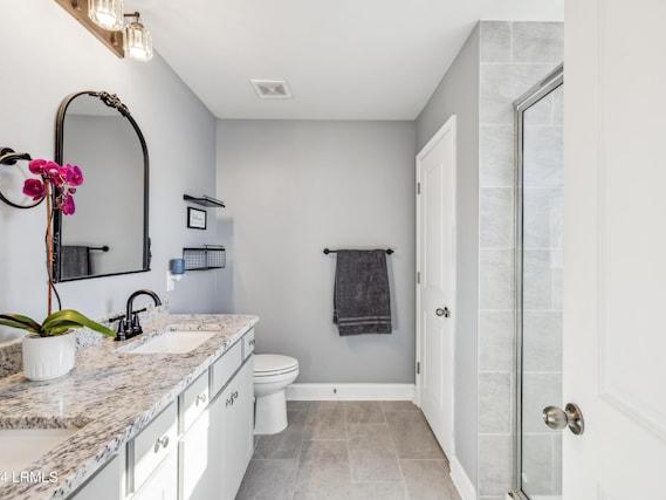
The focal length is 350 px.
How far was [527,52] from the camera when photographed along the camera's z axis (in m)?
1.68

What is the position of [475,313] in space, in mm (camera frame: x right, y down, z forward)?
(709, 312, 1725)

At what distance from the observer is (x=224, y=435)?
5.13ft

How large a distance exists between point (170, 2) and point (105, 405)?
65.8 inches

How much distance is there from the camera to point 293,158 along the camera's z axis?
2.98 metres

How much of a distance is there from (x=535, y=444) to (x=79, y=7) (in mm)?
2676

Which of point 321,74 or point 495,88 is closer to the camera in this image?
point 495,88

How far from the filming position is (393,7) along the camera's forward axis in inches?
63.6

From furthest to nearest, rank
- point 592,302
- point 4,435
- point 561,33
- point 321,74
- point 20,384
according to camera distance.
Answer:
point 321,74
point 561,33
point 20,384
point 4,435
point 592,302

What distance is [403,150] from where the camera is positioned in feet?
9.77

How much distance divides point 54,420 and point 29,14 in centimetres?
131

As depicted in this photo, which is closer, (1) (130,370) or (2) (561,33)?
(1) (130,370)

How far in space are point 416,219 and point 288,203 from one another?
3.55ft

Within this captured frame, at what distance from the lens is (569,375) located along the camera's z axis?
2.52ft

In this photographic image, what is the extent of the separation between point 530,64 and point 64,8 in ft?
6.57

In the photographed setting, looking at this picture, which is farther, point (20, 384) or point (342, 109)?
point (342, 109)

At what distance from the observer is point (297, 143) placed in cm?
298

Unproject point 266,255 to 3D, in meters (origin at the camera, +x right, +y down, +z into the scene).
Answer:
(-0.56, 0.05, 2.99)

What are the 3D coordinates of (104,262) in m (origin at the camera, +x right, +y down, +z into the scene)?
(-1.00, 0.06, 1.56)

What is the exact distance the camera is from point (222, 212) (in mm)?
2987

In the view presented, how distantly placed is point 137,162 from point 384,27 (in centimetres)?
142

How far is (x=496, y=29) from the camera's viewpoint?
168cm

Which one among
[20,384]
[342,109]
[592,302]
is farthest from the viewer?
[342,109]
